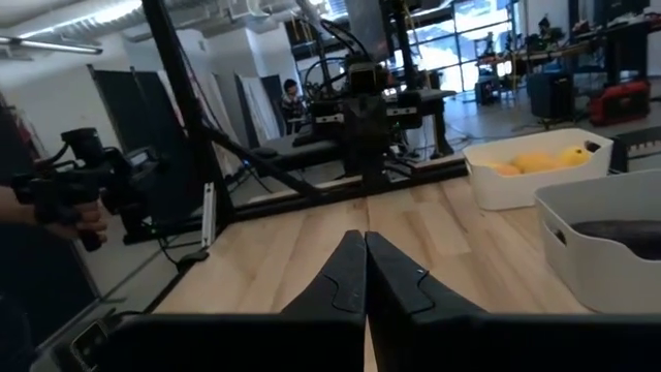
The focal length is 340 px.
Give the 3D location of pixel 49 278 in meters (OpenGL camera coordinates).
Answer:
(-1.885, -0.593, -2.203)

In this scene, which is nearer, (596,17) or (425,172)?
(425,172)

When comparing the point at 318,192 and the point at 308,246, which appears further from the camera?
the point at 318,192

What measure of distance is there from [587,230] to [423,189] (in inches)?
14.48

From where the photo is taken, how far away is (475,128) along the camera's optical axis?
3952 millimetres

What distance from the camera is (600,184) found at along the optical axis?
0.37m

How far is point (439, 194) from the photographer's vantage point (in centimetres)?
66.3

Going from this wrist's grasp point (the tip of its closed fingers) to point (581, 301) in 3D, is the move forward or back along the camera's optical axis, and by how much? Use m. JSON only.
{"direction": "forward", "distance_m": 0.206}

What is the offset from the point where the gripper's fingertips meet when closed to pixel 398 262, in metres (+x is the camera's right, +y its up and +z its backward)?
(0.005, 0.000, 0.027)

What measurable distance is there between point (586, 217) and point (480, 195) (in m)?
0.19

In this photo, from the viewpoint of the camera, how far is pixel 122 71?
326.8cm

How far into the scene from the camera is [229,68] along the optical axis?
4.70 m

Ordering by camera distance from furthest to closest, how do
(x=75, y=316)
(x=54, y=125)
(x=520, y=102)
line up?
1. (x=520, y=102)
2. (x=54, y=125)
3. (x=75, y=316)

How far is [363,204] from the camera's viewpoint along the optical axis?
72.3 centimetres

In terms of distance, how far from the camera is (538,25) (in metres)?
4.22

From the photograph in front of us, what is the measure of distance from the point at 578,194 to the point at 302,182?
53.0 centimetres

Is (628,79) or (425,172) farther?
(628,79)

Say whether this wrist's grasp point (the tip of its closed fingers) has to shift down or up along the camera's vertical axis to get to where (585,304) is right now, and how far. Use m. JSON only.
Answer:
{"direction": "down", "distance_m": 0.090}

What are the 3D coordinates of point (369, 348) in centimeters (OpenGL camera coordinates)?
(3.5, -15.8, -33.1)

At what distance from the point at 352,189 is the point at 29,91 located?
11.624 feet

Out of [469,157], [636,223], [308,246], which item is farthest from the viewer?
[469,157]

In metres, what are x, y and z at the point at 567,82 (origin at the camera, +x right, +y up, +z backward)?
(2.596, 1.184, -3.705)

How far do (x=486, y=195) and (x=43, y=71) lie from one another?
396.4cm

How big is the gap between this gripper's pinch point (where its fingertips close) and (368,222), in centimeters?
51.6

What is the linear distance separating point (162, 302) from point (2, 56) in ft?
12.11

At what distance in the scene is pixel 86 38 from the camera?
3560 millimetres

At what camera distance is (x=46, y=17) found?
3406 mm
